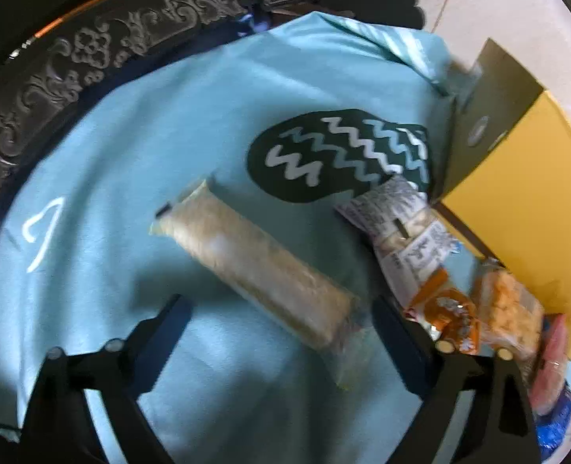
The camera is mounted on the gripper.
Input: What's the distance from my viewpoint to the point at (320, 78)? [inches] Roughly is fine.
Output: 8 inches.
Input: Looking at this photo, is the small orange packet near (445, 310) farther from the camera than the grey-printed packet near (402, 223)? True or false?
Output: False.
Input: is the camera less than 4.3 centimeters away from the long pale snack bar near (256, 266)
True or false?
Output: False.
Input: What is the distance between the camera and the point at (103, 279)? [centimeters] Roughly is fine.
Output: 10 centimeters.
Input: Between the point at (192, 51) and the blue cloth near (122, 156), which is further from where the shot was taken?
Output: The point at (192, 51).
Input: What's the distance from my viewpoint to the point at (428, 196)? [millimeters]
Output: 153 millimeters.
